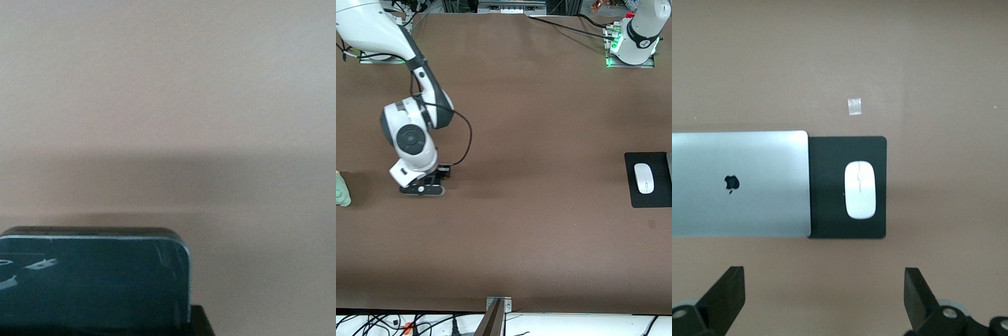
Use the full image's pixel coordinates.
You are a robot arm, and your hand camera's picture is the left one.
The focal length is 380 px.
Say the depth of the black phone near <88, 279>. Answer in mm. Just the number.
132
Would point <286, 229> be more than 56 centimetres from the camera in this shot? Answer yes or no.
no
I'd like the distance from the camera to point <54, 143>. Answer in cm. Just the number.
19.7
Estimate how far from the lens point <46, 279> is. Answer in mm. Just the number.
129
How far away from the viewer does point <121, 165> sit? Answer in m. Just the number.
0.207
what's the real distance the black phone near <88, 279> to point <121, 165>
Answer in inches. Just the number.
3.4
